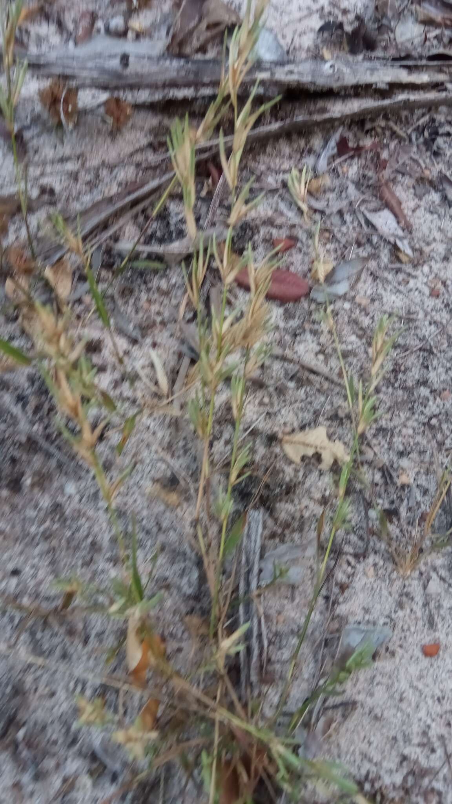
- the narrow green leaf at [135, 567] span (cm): 4.1
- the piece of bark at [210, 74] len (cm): 34.3
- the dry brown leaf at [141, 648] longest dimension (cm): 3.7
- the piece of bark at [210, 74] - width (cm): 2.7
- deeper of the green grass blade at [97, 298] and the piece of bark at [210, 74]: piece of bark
